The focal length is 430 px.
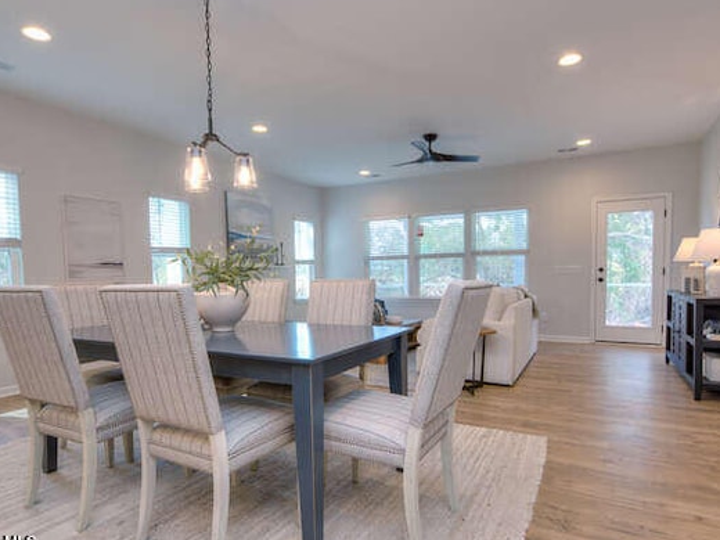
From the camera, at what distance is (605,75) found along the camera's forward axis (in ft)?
11.4

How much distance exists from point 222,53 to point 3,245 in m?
2.51

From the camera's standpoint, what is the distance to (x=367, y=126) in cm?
459

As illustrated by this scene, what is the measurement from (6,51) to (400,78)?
2.80 metres

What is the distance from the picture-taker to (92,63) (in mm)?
3083

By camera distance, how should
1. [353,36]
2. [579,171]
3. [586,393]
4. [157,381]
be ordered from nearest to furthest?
[157,381], [353,36], [586,393], [579,171]

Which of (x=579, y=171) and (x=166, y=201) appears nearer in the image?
(x=166, y=201)

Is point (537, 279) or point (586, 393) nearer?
point (586, 393)

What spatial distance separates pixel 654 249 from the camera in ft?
18.6

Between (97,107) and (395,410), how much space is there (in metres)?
3.96

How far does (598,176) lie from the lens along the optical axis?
5.91 m

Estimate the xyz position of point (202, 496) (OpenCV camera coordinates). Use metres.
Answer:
(-0.74, 1.07, 2.01)

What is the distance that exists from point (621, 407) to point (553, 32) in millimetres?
2674

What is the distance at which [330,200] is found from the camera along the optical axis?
26.1ft

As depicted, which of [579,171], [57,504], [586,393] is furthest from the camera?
[579,171]

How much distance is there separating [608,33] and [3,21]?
12.4 feet

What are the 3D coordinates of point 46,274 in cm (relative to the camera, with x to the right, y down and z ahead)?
(-284, 4, 383)

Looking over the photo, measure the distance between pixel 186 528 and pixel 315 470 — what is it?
72 cm

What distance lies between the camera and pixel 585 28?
2768 mm

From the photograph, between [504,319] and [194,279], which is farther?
[504,319]

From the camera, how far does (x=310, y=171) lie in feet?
21.6

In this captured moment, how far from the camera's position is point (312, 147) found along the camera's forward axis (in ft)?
17.5

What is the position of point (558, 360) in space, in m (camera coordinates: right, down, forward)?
(2.22, 1.01, 4.84)
